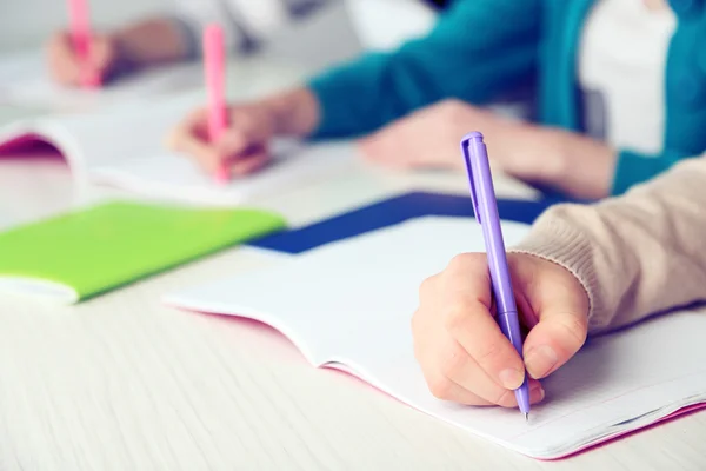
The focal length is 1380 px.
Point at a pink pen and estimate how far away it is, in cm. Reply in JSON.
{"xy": [215, 87], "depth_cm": 103.0}
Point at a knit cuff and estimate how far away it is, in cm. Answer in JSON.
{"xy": [568, 258], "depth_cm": 73.2}
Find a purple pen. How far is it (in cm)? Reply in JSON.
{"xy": [494, 245], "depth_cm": 68.8}
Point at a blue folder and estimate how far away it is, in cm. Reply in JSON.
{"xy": [392, 216], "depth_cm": 92.5}
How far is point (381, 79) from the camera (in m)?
1.204
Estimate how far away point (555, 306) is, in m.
0.700
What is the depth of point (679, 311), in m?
0.777
